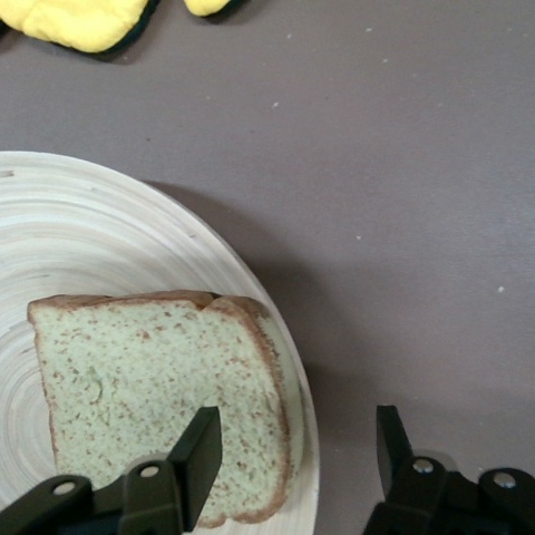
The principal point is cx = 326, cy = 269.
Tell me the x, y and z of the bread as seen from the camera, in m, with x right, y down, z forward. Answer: (-0.077, 0.051, 0.197)
